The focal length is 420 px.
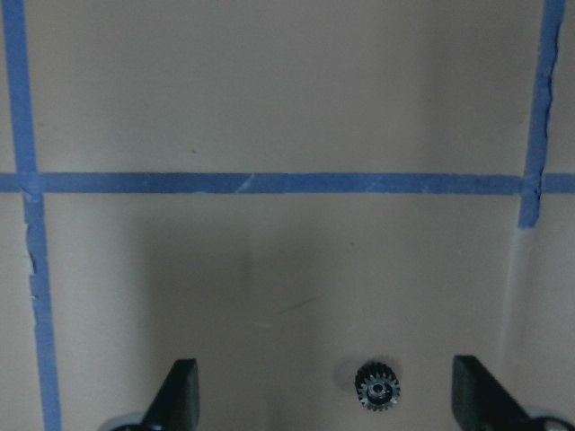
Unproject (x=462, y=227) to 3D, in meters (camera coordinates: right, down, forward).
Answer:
(0.085, 0.005, 0.205)

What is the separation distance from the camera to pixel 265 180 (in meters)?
0.20

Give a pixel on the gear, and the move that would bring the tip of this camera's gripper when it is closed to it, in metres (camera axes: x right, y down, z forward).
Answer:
(379, 386), offset (0.034, 0.030, 0.054)

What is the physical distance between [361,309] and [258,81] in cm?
12.3

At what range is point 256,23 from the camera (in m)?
0.19

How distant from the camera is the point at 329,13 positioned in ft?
0.61

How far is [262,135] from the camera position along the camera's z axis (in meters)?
0.20

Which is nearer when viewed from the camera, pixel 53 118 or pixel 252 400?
pixel 53 118

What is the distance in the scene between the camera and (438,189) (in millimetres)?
201

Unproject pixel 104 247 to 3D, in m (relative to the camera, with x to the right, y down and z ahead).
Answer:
(-0.091, 0.015, 0.205)

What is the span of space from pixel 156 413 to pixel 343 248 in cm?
11.9

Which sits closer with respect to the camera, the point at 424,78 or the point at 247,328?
the point at 424,78

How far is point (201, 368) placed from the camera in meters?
0.22

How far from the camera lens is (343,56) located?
19.0 cm

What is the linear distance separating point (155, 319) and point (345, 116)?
0.453 ft

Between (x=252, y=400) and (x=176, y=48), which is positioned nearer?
(x=176, y=48)

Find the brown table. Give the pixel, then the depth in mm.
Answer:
(288,99), 193 mm

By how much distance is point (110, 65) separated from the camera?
0.624ft

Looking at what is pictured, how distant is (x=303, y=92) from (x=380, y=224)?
0.07m
